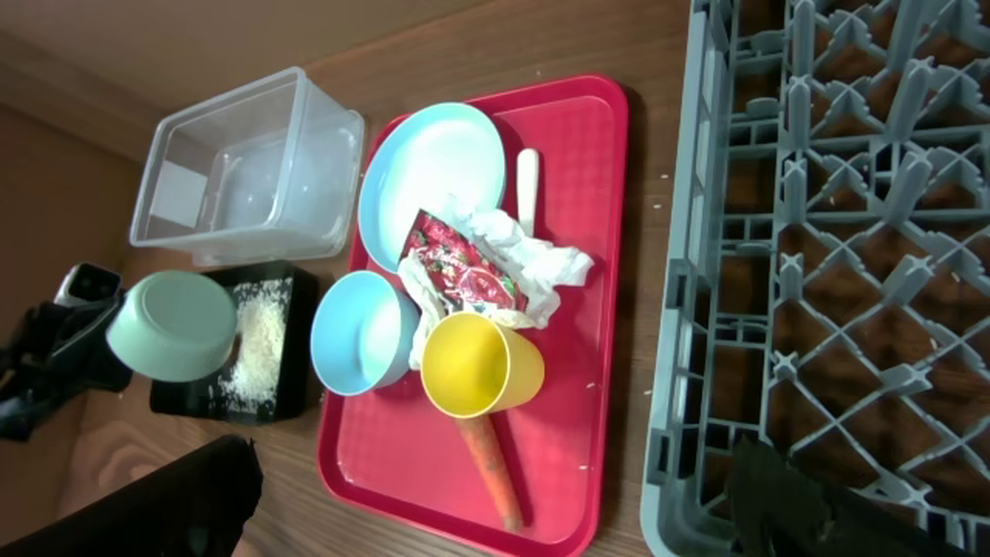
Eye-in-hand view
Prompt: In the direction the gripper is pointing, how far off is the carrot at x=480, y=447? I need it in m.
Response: 0.238 m

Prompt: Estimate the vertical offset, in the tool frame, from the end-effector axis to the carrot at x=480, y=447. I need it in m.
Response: down 0.220 m

